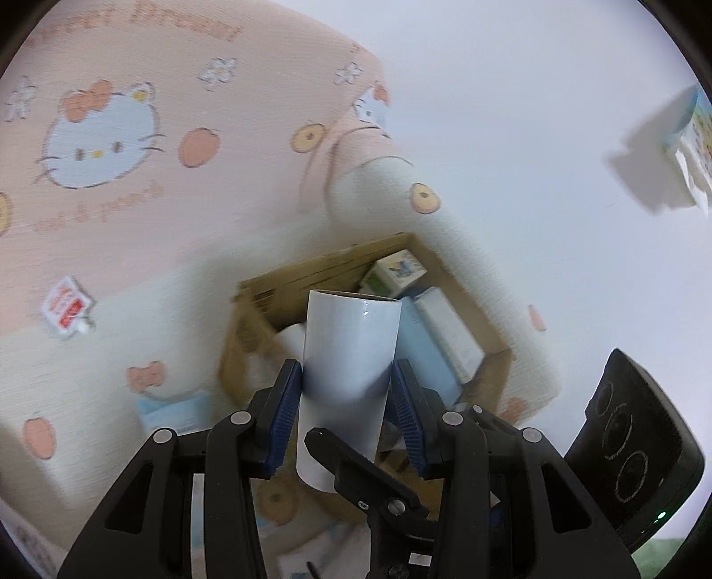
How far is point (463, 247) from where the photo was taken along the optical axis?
392 mm

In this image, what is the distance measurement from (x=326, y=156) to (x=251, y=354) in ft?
1.357

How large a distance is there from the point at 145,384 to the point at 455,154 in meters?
0.626

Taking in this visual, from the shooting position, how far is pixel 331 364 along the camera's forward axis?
11.4 centimetres

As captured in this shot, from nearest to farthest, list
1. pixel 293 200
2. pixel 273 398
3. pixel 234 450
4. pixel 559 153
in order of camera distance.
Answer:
pixel 234 450 → pixel 273 398 → pixel 559 153 → pixel 293 200

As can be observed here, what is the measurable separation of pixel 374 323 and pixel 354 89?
20.87 inches

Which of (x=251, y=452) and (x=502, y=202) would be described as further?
(x=502, y=202)

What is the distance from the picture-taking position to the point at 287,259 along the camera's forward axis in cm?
49.6

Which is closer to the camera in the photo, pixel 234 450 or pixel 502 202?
pixel 234 450

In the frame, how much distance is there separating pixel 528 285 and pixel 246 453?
0.455 m

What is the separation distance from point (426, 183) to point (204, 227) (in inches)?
15.35

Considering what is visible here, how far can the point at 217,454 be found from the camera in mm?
62

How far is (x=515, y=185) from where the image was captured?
0.403m

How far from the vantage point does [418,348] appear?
334 mm

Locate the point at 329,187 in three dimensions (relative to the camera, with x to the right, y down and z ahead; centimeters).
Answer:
(-4.0, -20.8, 49.4)

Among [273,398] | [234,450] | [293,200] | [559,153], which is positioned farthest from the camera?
[293,200]

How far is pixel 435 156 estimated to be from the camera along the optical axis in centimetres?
46.6

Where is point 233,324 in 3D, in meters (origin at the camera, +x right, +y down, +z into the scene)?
(-0.099, 0.023, 0.215)

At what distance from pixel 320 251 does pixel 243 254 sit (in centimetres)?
15.2

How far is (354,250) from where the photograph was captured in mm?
304

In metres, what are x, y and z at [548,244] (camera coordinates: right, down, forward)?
(0.350, -0.093, 0.387)

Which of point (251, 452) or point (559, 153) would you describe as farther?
point (559, 153)

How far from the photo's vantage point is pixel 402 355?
1.051 feet
